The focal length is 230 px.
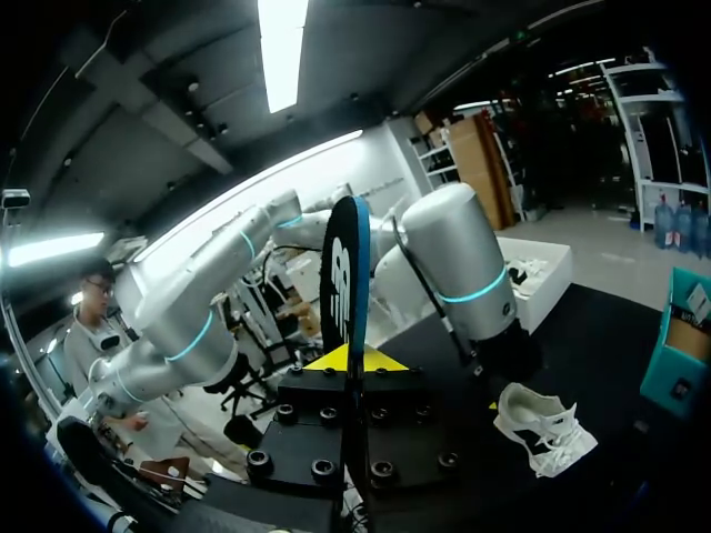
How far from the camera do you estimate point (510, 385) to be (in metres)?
0.349

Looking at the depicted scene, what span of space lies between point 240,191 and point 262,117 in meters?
1.596

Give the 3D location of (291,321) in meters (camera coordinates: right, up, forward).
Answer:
(-0.733, -0.668, 2.502)

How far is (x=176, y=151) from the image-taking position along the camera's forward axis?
2723 millimetres

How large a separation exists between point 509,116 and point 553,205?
1602 mm

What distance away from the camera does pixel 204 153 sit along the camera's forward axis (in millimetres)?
2837

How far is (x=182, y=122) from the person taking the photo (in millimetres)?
1745

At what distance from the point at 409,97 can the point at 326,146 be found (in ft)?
6.995

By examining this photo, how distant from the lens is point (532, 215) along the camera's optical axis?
9.054ft

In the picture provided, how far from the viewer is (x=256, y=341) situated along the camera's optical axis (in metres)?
2.243

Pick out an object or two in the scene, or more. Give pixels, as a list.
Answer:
- black insole (347, 278)
- shoe (546, 428)
- teal shoebox (677, 356)

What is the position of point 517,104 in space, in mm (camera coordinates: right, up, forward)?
(2372, 2327, 2294)

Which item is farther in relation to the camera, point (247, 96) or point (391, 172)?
point (391, 172)

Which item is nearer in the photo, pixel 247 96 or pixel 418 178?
pixel 247 96

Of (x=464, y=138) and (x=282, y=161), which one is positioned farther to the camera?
(x=282, y=161)

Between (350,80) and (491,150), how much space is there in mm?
2764

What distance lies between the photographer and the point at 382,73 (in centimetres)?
340.4

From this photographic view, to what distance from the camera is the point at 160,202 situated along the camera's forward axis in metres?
3.771
